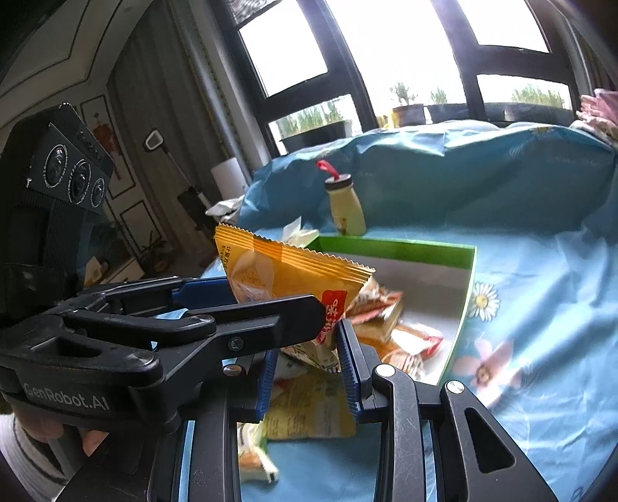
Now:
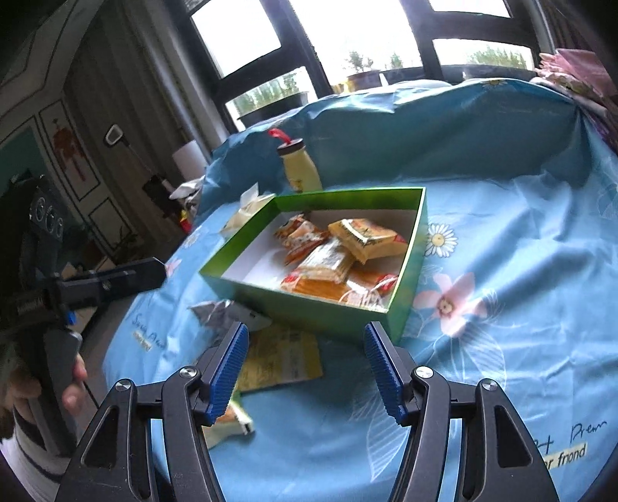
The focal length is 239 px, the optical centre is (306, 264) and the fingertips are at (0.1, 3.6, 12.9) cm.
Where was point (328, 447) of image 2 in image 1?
out of view
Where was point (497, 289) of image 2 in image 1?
[533, 359]
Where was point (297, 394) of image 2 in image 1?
[327, 450]
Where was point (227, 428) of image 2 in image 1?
[250, 473]
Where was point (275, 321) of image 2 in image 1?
[311, 371]
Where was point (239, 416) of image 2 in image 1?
[265, 465]
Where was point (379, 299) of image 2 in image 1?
[421, 363]
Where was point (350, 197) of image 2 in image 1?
[398, 248]
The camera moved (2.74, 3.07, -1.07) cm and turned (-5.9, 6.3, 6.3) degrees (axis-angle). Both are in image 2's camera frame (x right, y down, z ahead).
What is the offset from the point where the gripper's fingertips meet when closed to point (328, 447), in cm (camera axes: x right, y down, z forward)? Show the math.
In image 1: out of view, so can't triangulate
Depth ~ 15.8 cm
Right of the camera ~ 1.8 cm
Down from the camera ~ 15.5 cm
Offset = (right, down, depth) - fingertips = (1.8, 15.5, 15.8) - (0.1, 3.6, 12.9) = (1.7, 11.9, 2.9) cm
Would the fingertips close on that exact spot? no
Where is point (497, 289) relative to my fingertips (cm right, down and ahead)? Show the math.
In image 1: (533, 359)
Lens distortion: too large to triangulate
Depth ~ 19.4 cm
Right of the camera ~ 20.4 cm
Down from the camera ~ 2.7 cm
Offset = (right, down, depth) - fingertips = (20.4, 2.7, 19.4) - (0.1, 3.6, 12.9) = (20.3, -0.9, 6.5) cm
Would the fingertips close on that exact spot? no
